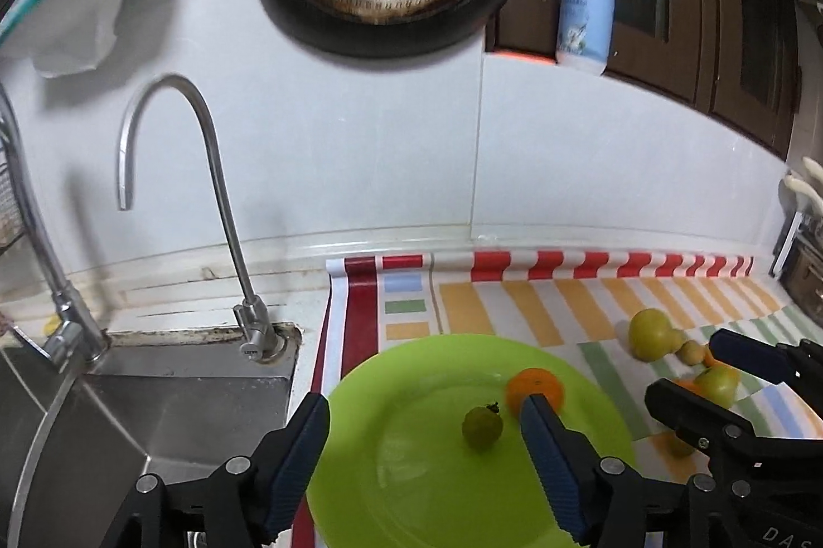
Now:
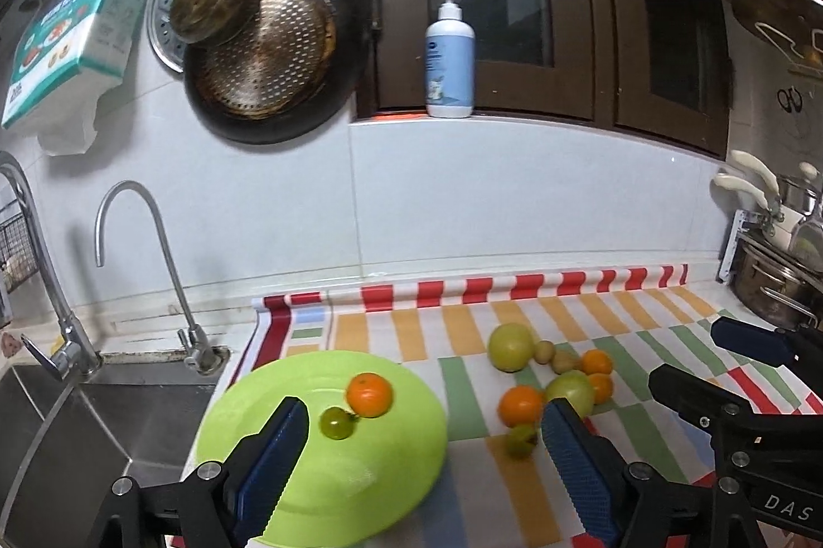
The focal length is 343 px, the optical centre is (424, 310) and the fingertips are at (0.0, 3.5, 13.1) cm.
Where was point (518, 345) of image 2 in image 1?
[666, 332]
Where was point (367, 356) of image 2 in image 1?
[500, 340]
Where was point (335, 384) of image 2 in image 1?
[480, 380]
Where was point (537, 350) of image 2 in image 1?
[670, 338]
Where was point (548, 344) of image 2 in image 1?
[679, 332]
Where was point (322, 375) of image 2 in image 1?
[458, 367]
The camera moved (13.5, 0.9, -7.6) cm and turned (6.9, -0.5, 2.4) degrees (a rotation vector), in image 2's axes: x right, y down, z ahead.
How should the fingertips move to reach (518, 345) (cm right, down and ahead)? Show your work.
Same point in image 1: (666, 332)
Lens distortion: too large to triangulate
Estimated depth ≈ 33.4 cm
Right of the camera ≈ 9.4 cm
Down from the camera ≈ 3.5 cm
Offset = (right, down, depth) − fingertips = (9.4, 3.5, 33.4) − (0.0, 3.5, 13.1) = (9.4, 0.0, 20.3) cm
Between the fingers? no
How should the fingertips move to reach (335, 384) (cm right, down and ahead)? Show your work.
Same point in image 1: (480, 380)
Lens distortion: small
Corrected for the turn = (480, 380) rotated by (-6.9, 0.5, -2.4) degrees = (489, 422)
Shift in x = 489 − 335 = 154 px
Pixels from centre = 489 − 424 = 65 px
Depth = (focal length × move right − pixels from centre × move ahead) ÷ shift = (343 × 13.5 − 65 × (-7.6)) ÷ 154 = (4630.5 − (-494)) ÷ 154 = 5124.5 ÷ 154 = 33.3 cm
Right of the camera ≈ -9.0 cm
Down from the camera ≈ 7.5 cm
Offset = (right, down, depth) − fingertips = (-9.0, 7.5, 33.3) − (0.0, 3.5, 13.1) = (-9.0, 4.0, 20.2) cm
Between the fingers? no
